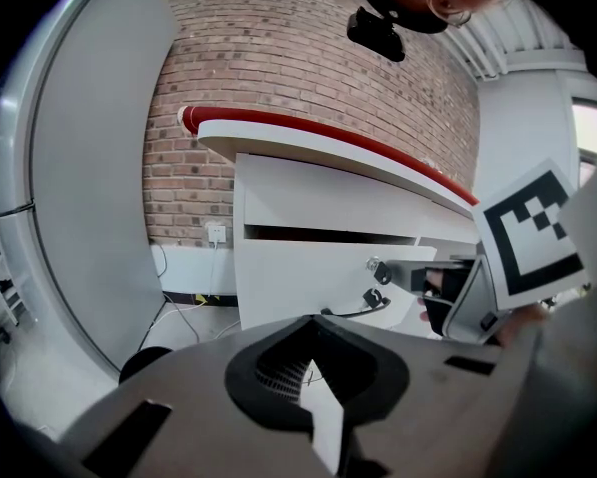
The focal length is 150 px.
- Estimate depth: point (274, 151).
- 125 mm or so.
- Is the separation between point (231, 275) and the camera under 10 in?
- no
